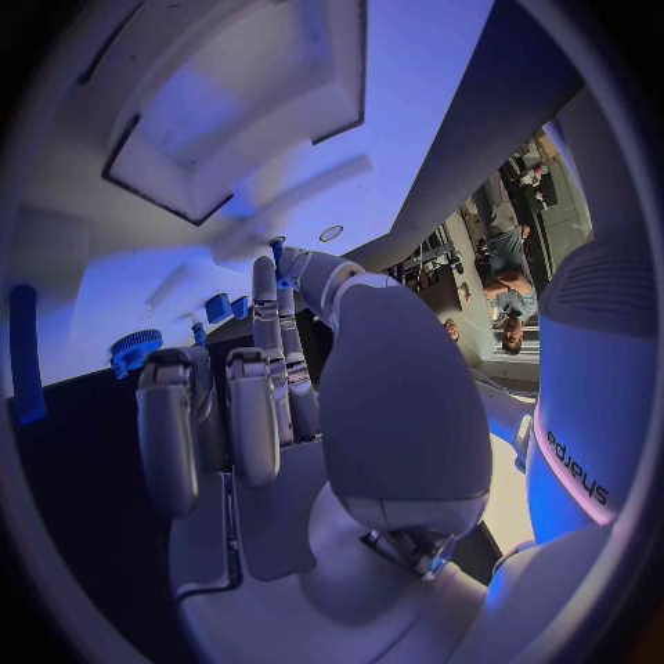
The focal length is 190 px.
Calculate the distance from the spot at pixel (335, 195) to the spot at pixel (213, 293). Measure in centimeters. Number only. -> 12.4
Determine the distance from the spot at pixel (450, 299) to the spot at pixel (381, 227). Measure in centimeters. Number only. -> 133.9
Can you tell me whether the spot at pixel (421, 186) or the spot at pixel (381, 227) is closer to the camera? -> spot at pixel (421, 186)
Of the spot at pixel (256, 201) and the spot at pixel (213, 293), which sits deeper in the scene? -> spot at pixel (213, 293)
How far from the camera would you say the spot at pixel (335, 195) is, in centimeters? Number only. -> 10.5
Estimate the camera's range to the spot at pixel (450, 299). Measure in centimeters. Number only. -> 122.8
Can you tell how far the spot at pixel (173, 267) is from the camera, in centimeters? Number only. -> 9.3
